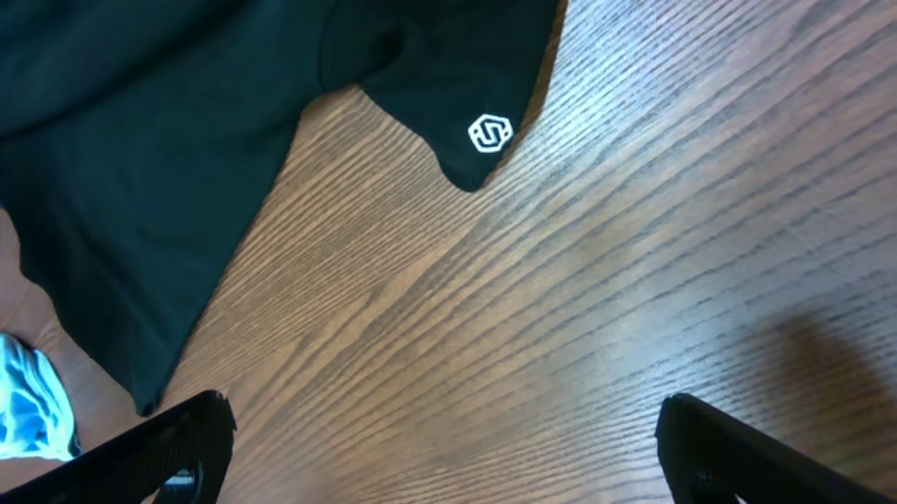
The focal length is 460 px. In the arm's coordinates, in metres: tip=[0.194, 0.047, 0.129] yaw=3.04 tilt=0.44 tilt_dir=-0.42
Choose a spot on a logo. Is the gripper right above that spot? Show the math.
Logo: pixel (491, 132)
Spot straight below the gripper: (565, 246)
Offset right in the picture ≈ -0.032 m
Offset up in the picture ≈ 0.053 m
Picture right, in the arm's axes = (cos(yaw), sin(yaw)) = (cos(3.04), sin(3.04)) = (-0.995, 0.101)
Picture up, in the arm's axes = (-sin(yaw), cos(yaw)) = (-0.101, -0.995)
Move = offset right × picture right + offset up × picture up = -0.032 × (-0.995, 0.101) + 0.053 × (-0.101, -0.995) = (0.026, -0.056) m
Goal = tip + move = (0.194, 0.047) + (0.026, -0.056) = (0.220, -0.009) m
Distance to move = √(0.026² + (-0.056)²) = 0.062 m
Lined up (within 0.02 m)? 0.062 ≥ 0.02, so no
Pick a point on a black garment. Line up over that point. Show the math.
Black garment: pixel (160, 88)
Spot straight below the gripper: (565, 246)
Offset right in the picture ≈ -0.267 m
Offset up in the picture ≈ 0.075 m
Picture right, in the arm's axes = (cos(yaw), sin(yaw)) = (cos(3.04), sin(3.04)) = (-0.995, 0.101)
Picture up, in the arm's axes = (-sin(yaw), cos(yaw)) = (-0.101, -0.995)
Move = offset right × picture right + offset up × picture up = -0.267 × (-0.995, 0.101) + 0.075 × (-0.101, -0.995) = (0.258, -0.102) m
Goal = tip + move = (0.194, 0.047) + (0.258, -0.102) = (0.452, -0.055) m
Distance to move = √(0.258² + (-0.102)²) = 0.277 m
Lined up to begin with (within 0.02 m)? 0.277 ≥ 0.02, so no
